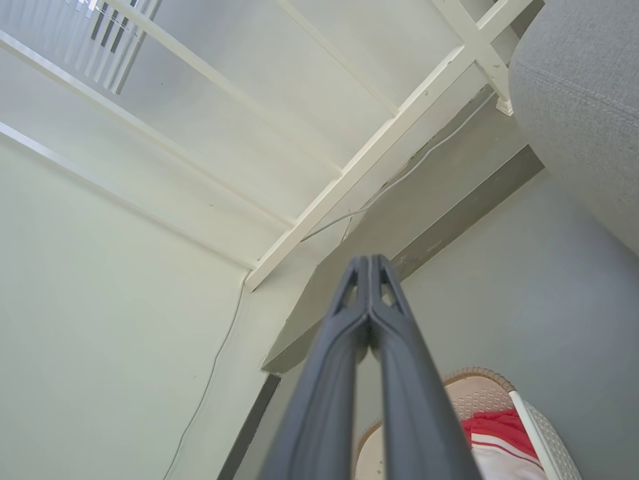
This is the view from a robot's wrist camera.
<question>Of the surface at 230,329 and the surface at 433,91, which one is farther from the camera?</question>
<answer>The surface at 230,329 sits farther back.</answer>
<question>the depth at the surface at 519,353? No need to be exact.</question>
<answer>Depth: 47 cm.</answer>
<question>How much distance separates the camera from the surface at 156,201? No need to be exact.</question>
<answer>91 cm, roughly.</answer>
